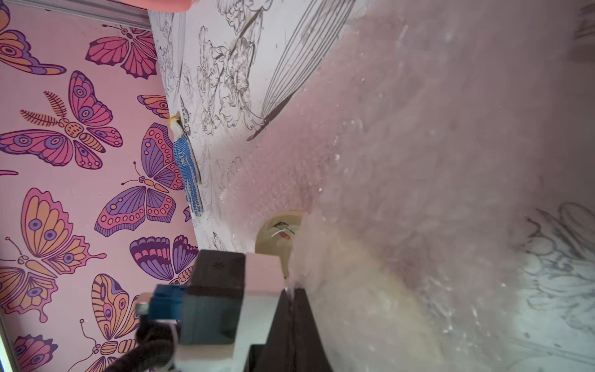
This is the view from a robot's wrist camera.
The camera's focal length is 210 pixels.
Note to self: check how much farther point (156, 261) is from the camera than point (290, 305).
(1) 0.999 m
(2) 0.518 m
2
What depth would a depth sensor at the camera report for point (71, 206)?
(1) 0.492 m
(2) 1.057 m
1
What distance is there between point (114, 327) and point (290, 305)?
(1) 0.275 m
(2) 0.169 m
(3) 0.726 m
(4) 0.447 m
3
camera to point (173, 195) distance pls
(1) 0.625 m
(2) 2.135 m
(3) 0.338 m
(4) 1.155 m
1
